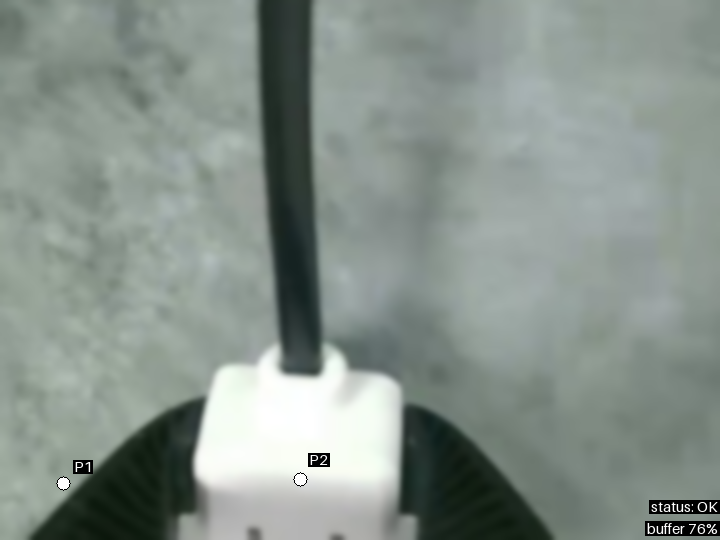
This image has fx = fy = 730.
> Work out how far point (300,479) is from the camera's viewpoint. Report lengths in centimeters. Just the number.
10.9
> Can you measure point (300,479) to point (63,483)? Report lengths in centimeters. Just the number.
7.5
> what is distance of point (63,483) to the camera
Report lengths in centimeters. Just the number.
15.6
